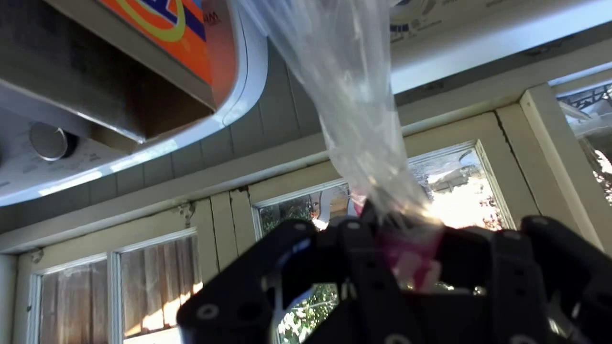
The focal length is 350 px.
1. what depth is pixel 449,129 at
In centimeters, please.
71.0 centimeters
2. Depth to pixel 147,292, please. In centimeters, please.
83.5 centimeters
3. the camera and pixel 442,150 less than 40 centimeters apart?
no
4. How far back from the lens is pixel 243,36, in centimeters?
51.7 centimeters
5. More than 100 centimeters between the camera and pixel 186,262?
no
